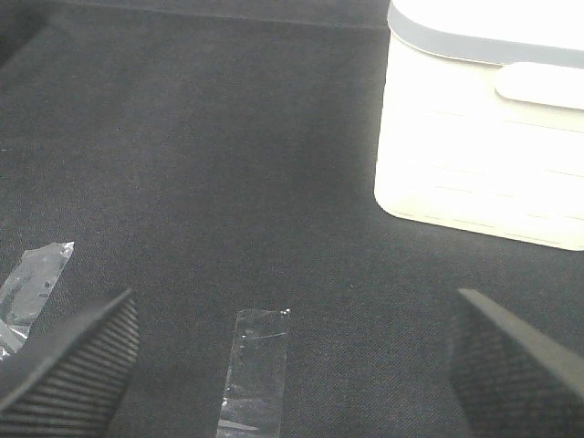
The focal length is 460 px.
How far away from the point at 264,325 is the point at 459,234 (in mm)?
207

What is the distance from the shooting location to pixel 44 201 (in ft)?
1.532

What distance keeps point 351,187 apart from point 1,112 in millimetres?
434

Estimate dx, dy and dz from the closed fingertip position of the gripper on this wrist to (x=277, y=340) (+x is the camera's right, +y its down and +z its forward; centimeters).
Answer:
(-1.2, 8.0, 24.9)

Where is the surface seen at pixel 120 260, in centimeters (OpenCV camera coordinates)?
(-15.7, 5.3, 42.0)

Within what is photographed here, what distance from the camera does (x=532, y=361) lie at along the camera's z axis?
0.276 ft

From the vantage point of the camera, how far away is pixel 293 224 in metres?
0.449

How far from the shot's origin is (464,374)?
0.111 meters

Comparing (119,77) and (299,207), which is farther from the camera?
(119,77)

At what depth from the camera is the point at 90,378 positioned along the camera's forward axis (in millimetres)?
94

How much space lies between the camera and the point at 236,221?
0.451 m

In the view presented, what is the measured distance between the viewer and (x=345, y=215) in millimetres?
457

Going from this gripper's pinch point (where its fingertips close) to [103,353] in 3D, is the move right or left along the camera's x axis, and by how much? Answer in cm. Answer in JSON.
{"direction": "left", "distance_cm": 4.1}

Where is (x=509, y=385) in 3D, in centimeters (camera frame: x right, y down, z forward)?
(4.3, 3.6, 9.2)

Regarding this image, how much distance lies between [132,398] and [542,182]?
1.163 feet

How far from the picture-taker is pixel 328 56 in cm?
65.0

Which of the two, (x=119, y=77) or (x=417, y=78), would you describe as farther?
(x=119, y=77)

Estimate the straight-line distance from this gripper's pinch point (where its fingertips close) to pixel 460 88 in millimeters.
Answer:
254

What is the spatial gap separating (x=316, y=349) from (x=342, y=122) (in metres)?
0.289

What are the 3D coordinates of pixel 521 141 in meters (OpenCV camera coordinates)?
(0.168, -0.045, 0.338)

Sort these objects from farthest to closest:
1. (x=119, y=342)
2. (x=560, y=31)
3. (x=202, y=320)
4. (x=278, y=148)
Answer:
(x=278, y=148), (x=202, y=320), (x=560, y=31), (x=119, y=342)

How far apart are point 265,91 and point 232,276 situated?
28.1cm

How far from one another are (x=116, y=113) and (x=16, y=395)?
0.539 meters

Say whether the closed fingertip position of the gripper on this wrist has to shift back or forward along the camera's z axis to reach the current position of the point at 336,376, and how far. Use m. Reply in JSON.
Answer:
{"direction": "forward", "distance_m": 0.231}

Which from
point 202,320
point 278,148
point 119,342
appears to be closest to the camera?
point 119,342

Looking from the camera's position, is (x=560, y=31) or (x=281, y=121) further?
(x=281, y=121)

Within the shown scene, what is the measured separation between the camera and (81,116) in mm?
557
